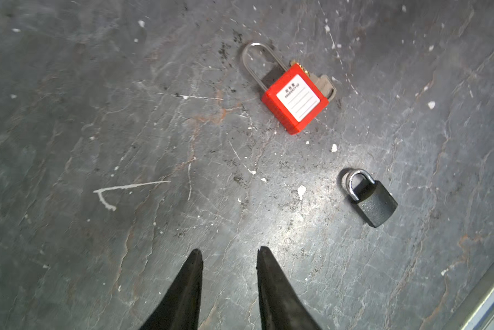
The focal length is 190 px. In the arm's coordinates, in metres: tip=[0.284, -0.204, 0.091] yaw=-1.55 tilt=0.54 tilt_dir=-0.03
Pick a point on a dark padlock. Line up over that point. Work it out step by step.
Dark padlock: at (374, 201)
Where the gripper would land: (225, 220)
Gap right in the image ≈ 0.138 m
Gap up in the image ≈ 0.016 m
Image right, in the arm's axes = (cos(yaw), sin(yaw)) = (cos(-1.55), sin(-1.55)) = (0.021, -1.000)
Image up, in the arm's axes = (-sin(yaw), cos(yaw)) = (1.000, 0.021)
Move = gap right × image right + gap up × image up = 0.138 × (0.021, -1.000) + 0.016 × (1.000, 0.021) = (0.019, -0.138) m
New position = tip + move = (0.284, -0.204) + (0.019, -0.138) = (0.303, -0.342) m
Length of the move = √(0.019² + (-0.138)²) = 0.139 m
Lined up to begin with (within 0.02 m)? 0.139 ≥ 0.02, so no
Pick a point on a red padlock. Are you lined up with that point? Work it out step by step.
Red padlock: at (293, 99)
Where the gripper would land: (225, 220)
Gap right in the image ≈ 0.060 m
Gap up in the image ≈ 0.102 m
Image right, in the arm's axes = (cos(yaw), sin(yaw)) = (cos(-1.55), sin(-1.55)) = (0.021, -1.000)
Image up, in the arm's axes = (-sin(yaw), cos(yaw)) = (1.000, 0.021)
Move = gap right × image right + gap up × image up = 0.060 × (0.021, -1.000) + 0.102 × (1.000, 0.021) = (0.103, -0.058) m
New position = tip + move = (0.284, -0.204) + (0.103, -0.058) = (0.387, -0.262) m
Length of the move = √(0.103² + (-0.058)²) = 0.118 m
Lined up (within 0.02 m)? 0.118 ≥ 0.02, so no
